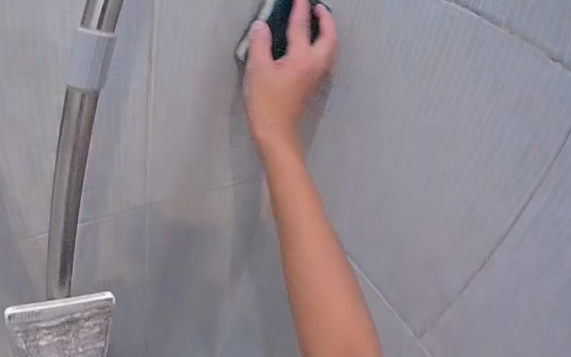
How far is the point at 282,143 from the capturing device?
12.80 inches

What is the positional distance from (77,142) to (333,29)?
268 millimetres

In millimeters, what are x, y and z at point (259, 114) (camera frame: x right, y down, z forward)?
(-22, -57, 325)

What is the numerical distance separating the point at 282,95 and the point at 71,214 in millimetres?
203

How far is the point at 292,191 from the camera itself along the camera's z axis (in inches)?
12.62

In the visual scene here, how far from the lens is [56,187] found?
0.212 metres

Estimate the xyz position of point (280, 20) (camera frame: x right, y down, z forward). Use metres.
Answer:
(0.002, -0.151, 0.330)

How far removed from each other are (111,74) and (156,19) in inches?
2.49

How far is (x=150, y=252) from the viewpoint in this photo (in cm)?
45.7

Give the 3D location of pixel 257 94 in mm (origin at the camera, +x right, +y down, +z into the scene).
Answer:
(-23, -75, 325)

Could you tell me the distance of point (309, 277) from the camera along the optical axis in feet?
0.973

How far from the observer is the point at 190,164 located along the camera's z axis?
1.365 ft

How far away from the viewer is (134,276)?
466 millimetres

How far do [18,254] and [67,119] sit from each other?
22.9 cm

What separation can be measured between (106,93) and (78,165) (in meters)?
0.106

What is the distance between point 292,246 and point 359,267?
13.3 centimetres

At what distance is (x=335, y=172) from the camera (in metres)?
0.417

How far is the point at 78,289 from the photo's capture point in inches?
15.83
